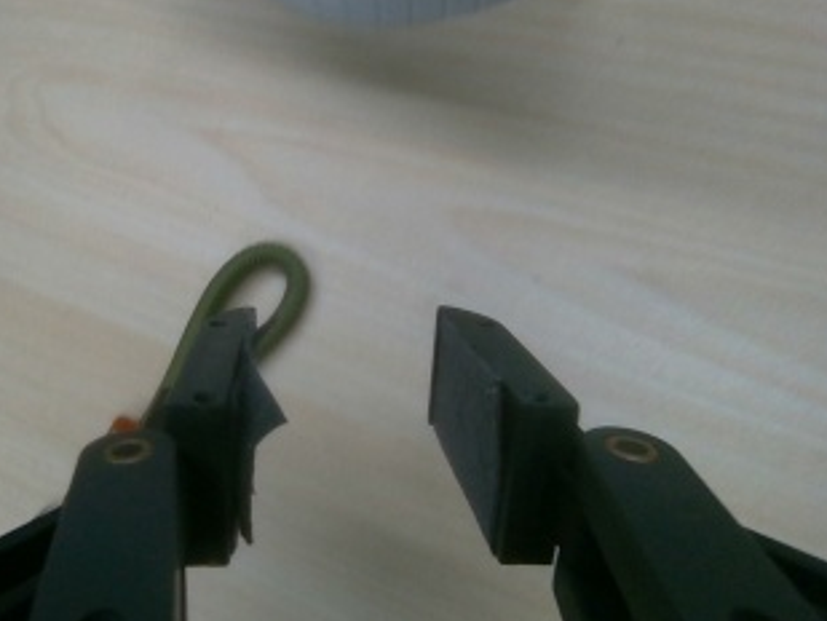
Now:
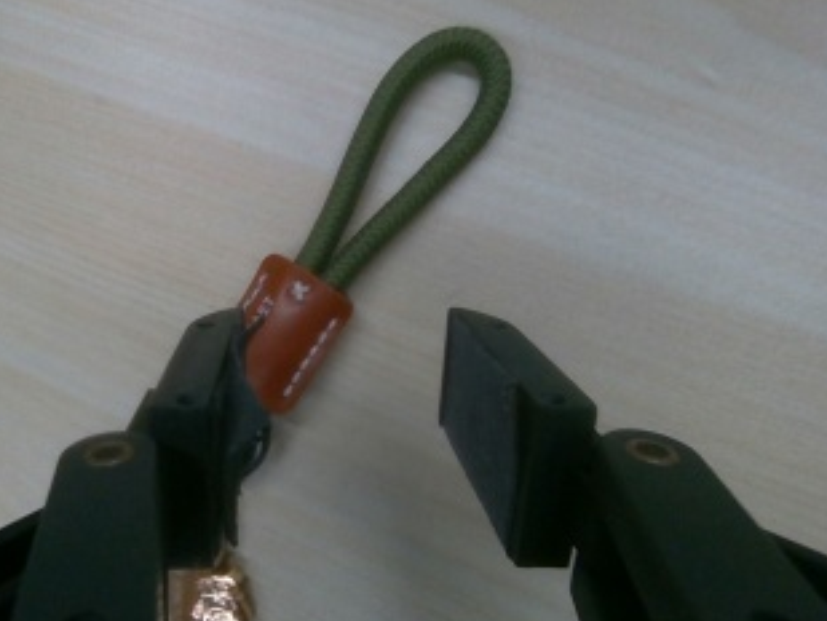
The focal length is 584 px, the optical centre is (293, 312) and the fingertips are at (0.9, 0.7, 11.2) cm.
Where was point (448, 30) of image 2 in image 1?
[264, 240]
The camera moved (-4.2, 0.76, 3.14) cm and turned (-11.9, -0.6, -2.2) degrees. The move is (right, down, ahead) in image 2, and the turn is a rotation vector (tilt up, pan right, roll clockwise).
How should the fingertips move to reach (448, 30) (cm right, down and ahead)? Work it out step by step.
In image 1: (264, 240)
Lens distortion: small
With the camera's turn undone = (264, 240) rotated by (11.9, 0.6, 2.2) degrees = (274, 111)
Disparity in x = 274 - 448 = -174 px
Pixels from centre = 274 - 293 = -19 px
Depth = (focal length · move right - pixels from centre · move ahead) / disparity = (584 · (-4.2) - (-19) · 3.14) / (-174) = (-2452.8 - (-59.66)) / (-174) = -2393.14 / (-174) = 13.8 cm
Right of the camera = (x - centre x) · depth / focal length = (448 - 293) · 13.8 / 584 = 3.7 cm
Down from the camera = (y - centre y) · depth / focal length = (30 - 312) · 13.8 / 584 = -6.7 cm
From the fingertips = (right, down, depth) - fingertips = (3.7, -6.7, 13.8) - (0.9, 0.7, 11.2) = (2.8, -7.4, 2.6) cm
Between the fingers? no
